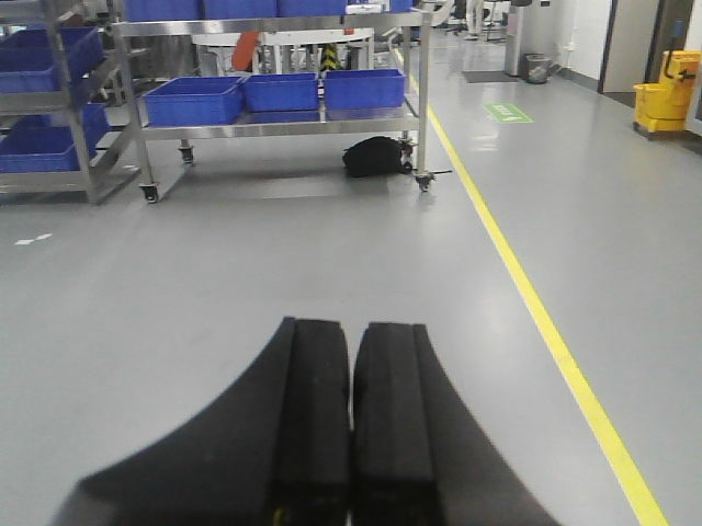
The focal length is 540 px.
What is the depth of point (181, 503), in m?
0.063
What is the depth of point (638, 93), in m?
3.690
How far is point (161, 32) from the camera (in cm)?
244.0
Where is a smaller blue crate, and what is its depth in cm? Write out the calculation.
Position in the image: (191, 101)
Edge pixels: (146, 103), (243, 100)
Size in the image = sqrt((243 - 146)^2 + (103 - 100)^2) = 97 px
True size: about 48.8 cm
Distance from the camera = focal length * true size / size in the image = 540 * 48.8 / 97 = 271.7 cm
